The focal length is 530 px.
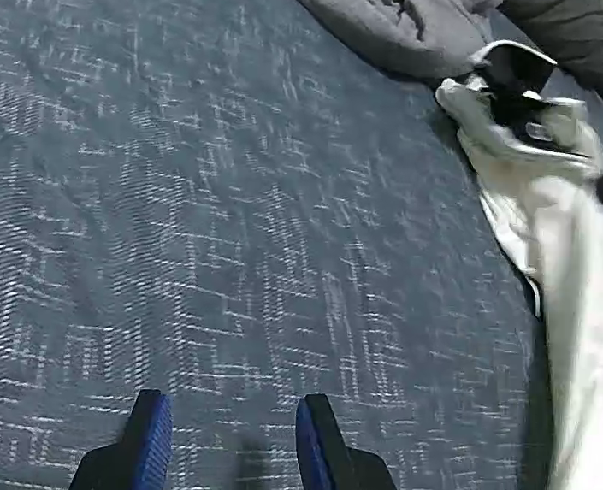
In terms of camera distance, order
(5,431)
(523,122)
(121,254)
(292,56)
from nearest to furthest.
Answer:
(5,431)
(121,254)
(292,56)
(523,122)

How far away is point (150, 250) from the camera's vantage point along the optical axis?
6.41 inches

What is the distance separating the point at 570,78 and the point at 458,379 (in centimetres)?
92.0

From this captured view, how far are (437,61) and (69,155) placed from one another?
11.94 inches

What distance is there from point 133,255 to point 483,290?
0.195 m

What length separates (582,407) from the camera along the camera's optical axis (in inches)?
9.36

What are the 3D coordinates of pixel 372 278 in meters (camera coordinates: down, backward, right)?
(0.014, -0.223, 0.030)

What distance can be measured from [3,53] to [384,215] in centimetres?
18.4

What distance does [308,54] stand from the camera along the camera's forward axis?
0.308 m

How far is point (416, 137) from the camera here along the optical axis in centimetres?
33.0

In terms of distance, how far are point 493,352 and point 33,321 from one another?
0.705 ft

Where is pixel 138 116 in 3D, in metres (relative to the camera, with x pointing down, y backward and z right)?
(-0.050, -0.192, -0.062)

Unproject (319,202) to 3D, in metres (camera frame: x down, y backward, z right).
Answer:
(-0.019, -0.229, 0.008)

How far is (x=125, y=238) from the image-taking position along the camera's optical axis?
15.9cm

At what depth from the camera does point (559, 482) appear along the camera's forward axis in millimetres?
214

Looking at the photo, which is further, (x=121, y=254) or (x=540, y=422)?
(x=540, y=422)

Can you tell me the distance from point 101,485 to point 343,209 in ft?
0.574

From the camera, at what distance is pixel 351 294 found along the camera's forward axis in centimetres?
21.0

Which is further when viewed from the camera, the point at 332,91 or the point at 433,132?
the point at 433,132

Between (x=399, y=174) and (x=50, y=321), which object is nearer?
(x=50, y=321)

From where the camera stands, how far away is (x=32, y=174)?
5.87 inches

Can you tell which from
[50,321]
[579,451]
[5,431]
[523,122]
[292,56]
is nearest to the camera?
[5,431]

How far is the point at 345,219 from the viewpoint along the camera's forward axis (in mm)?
234
